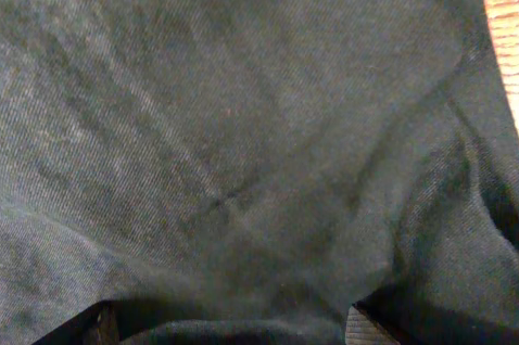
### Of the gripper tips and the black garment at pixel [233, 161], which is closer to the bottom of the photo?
The gripper tips are closer to the bottom edge than the black garment at pixel [233, 161].

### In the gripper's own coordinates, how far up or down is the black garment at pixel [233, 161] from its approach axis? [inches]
You'd move 1.7 in up.

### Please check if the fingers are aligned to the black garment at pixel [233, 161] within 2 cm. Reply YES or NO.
NO

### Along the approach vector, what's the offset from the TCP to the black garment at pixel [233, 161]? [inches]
Close to 0.3 in.

